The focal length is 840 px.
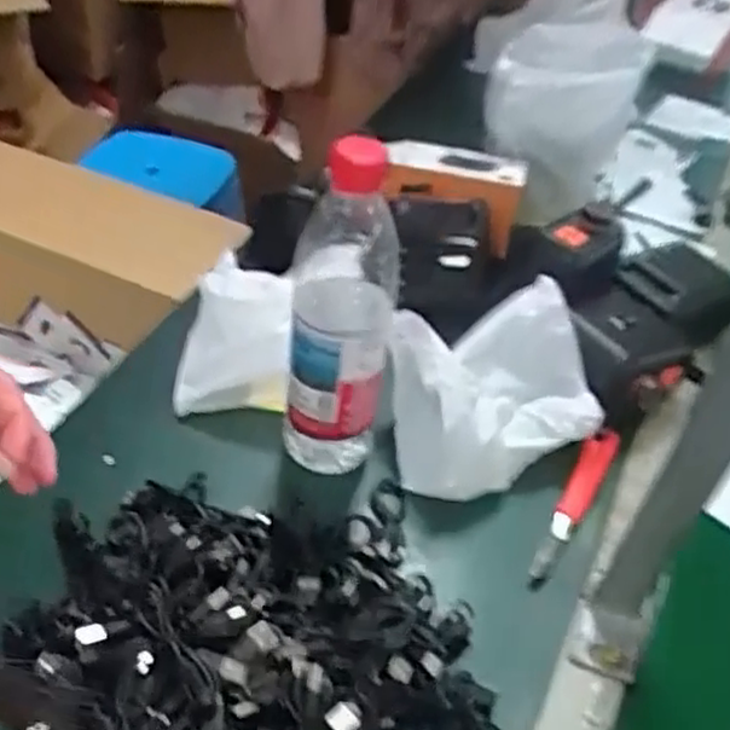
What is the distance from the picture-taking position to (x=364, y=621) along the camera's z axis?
1.460 ft

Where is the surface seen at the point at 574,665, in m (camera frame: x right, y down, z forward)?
(0.128, 0.185, 0.502)

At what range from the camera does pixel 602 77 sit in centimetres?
84.8

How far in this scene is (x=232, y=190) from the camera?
1.69 metres

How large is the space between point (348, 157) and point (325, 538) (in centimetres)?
22.0

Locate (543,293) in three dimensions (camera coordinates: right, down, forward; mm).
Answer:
(128, -47, 650)

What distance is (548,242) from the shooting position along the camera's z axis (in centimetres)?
69.9

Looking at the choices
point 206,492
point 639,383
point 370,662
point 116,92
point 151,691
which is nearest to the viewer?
point 151,691

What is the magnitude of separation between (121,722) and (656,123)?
1.00m

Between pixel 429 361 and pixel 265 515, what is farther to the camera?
pixel 429 361

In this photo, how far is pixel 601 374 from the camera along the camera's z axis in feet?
2.18

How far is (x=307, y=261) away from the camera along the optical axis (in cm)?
73.8

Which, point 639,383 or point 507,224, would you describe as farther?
point 507,224

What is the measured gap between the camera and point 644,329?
2.315ft

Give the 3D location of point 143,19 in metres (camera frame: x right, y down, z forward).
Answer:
(-0.481, -0.713, 1.936)

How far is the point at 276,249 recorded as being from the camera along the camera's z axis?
2.887ft

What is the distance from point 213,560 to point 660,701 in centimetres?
27.3

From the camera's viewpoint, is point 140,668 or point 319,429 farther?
point 319,429

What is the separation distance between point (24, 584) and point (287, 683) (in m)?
0.21

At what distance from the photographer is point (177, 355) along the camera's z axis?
0.67 metres

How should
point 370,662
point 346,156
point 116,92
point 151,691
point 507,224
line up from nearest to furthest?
point 151,691, point 370,662, point 346,156, point 507,224, point 116,92

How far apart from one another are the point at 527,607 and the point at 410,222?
1.095ft

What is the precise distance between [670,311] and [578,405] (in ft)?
0.46
